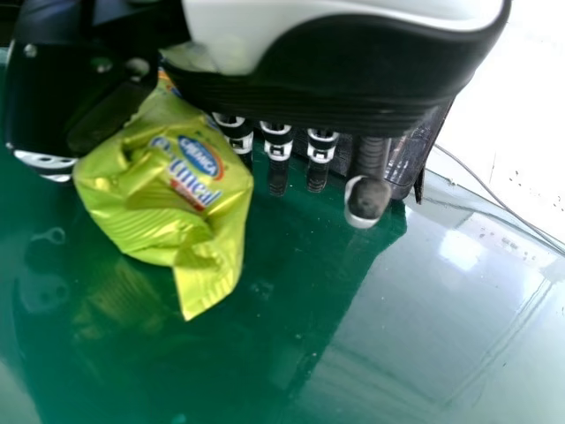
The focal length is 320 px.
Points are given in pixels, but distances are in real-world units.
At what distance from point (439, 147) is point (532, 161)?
0.206 meters

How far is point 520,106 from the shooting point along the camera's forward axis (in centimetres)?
51.9

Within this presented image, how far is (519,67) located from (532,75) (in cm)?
3.1

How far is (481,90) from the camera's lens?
545 mm

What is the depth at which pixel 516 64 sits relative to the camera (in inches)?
19.43

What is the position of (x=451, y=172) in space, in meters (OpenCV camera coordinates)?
(0.308, -0.036, 0.591)

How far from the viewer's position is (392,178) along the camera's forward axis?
23.0 centimetres

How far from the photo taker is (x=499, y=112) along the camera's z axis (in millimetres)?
545

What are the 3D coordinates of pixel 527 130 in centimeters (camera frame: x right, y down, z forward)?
(45.9, -12.0, 52.8)

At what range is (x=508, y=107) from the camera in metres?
0.532

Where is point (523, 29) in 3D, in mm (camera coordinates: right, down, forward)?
(422, -298, 452)

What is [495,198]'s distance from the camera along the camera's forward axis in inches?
22.02

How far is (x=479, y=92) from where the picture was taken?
548 millimetres

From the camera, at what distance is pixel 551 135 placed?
0.504 m
